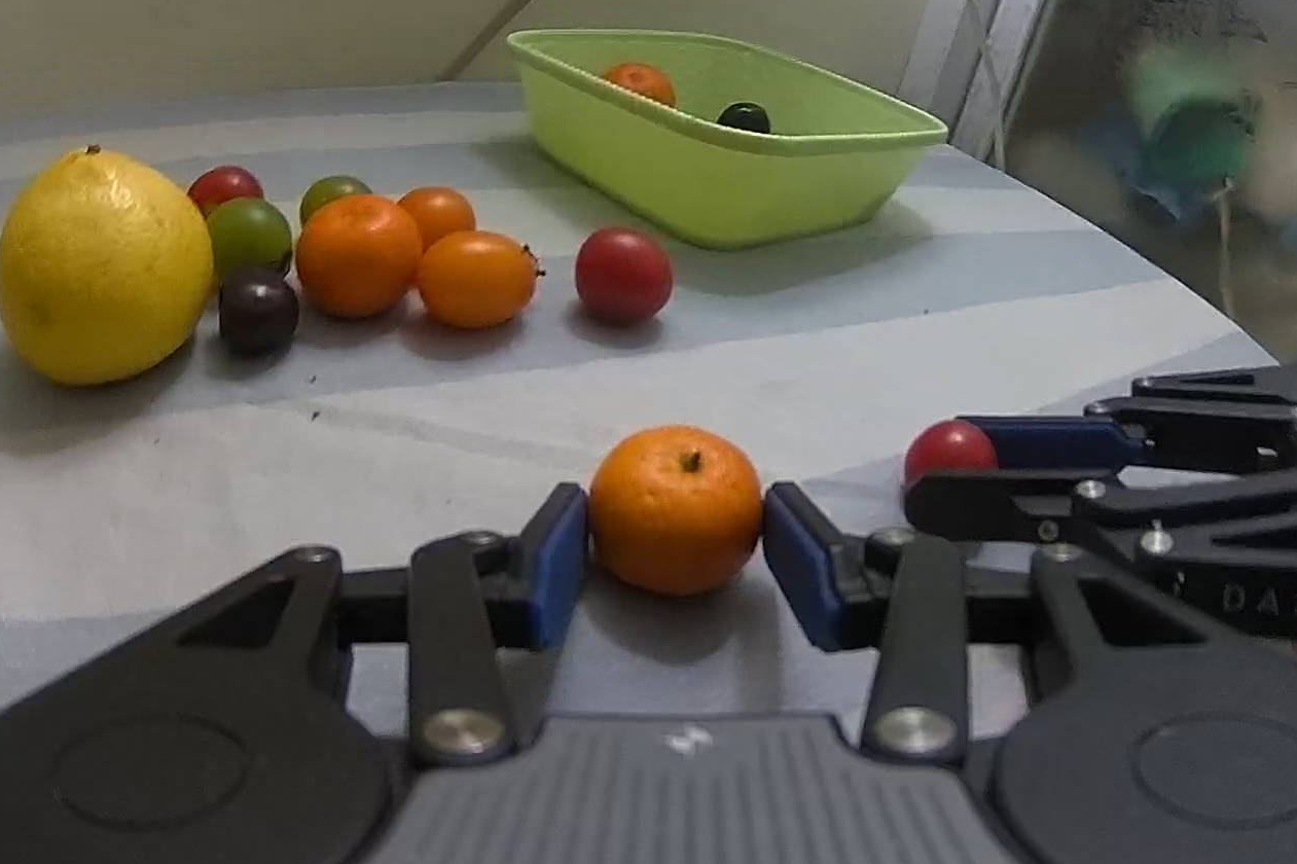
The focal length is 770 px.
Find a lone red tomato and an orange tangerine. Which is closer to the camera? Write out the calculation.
Lone red tomato: pixel (624, 273), depth ≈ 23.2 cm
Orange tangerine: pixel (675, 507), depth ≈ 14.5 cm
Compare the depths: 14.5 < 23.2
Answer: orange tangerine
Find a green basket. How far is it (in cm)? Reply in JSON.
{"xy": [722, 131], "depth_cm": 26.3}
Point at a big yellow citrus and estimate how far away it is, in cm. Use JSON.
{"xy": [101, 267], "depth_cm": 14.4}
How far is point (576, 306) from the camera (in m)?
0.252
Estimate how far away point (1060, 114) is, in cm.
63.5
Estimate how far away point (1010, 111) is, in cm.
67.7
